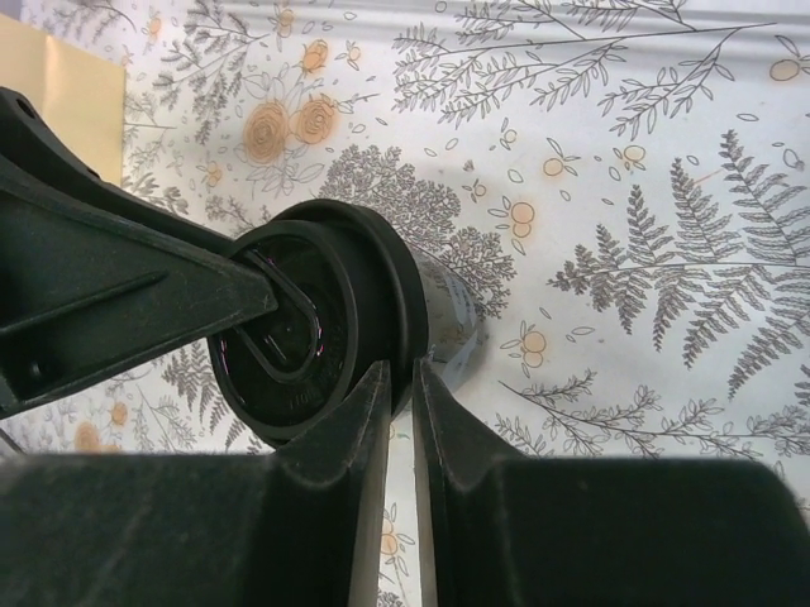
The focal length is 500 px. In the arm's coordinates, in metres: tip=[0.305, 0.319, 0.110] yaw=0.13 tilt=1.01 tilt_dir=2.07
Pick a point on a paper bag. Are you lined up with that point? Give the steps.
Paper bag: pixel (74, 87)
Where the gripper would land, going straight down: (400, 372)
Offset right in the picture ≈ -0.313 m
Offset up in the picture ≈ 0.191 m
Picture right, in the arm's axes = (cos(yaw), sin(yaw)) = (cos(0.13), sin(0.13)) = (0.992, 0.130)
Picture up, in the arm's axes = (-sin(yaw), cos(yaw)) = (-0.130, 0.992)
Move = offset right × picture right + offset up × picture up = -0.313 × (0.992, 0.130) + 0.191 × (-0.130, 0.992) = (-0.335, 0.149) m
Goal = tip + move = (0.305, 0.319) + (-0.335, 0.149) = (-0.030, 0.468) m
Length of the move = √((-0.335)² + 0.149²) = 0.367 m
Lined up (within 0.02 m)? 0.367 ≥ 0.02, so no
